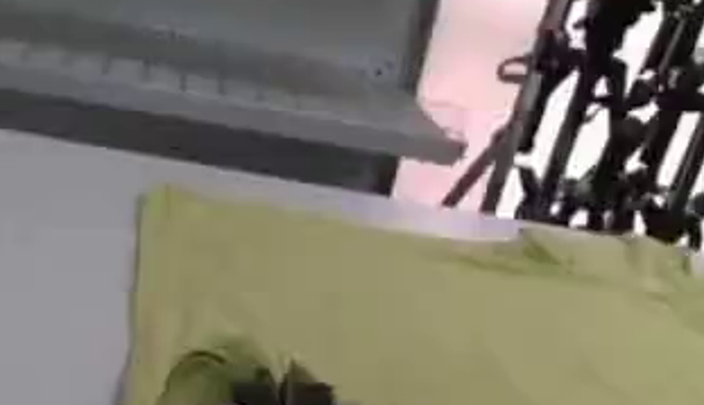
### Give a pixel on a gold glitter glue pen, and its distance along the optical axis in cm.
Can't see any gold glitter glue pen

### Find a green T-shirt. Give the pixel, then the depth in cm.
(573, 374), 42.7 centimetres

